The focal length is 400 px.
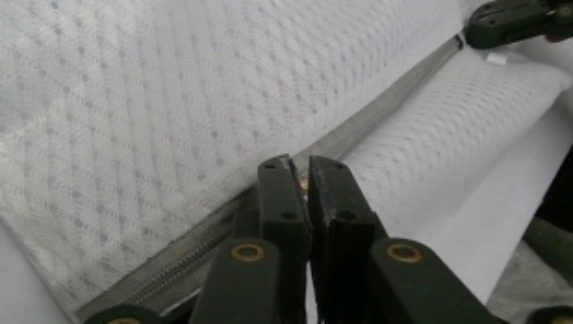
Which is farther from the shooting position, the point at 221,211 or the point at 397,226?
the point at 397,226

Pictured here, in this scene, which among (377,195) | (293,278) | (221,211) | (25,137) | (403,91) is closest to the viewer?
(293,278)

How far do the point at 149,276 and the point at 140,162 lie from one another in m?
0.037

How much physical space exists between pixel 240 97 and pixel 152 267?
70 millimetres

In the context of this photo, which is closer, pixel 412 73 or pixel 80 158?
pixel 80 158

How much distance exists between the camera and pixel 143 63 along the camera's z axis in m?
0.134

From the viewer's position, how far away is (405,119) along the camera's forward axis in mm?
200

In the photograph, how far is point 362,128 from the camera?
0.194m

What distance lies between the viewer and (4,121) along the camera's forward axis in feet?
0.353

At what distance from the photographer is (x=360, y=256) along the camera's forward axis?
0.081m

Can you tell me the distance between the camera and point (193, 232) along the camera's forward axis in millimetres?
126

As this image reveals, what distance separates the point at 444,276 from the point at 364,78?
0.143m

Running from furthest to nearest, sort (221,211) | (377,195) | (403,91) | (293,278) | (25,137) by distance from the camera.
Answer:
(403,91)
(377,195)
(221,211)
(25,137)
(293,278)

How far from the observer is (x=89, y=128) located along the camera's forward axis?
12.0cm

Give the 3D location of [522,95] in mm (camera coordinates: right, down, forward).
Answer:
(131, -37, 235)

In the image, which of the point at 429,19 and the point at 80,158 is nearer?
the point at 80,158

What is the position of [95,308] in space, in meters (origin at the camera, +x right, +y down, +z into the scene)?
(-0.056, 0.043, 0.112)

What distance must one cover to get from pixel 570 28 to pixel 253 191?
0.700 ft

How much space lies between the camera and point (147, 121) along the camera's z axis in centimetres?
13.1

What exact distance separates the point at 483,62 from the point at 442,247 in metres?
0.116

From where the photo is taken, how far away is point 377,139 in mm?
188

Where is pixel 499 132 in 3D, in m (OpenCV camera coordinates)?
(0.112, -0.015, 0.220)

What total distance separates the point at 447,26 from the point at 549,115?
0.144 meters
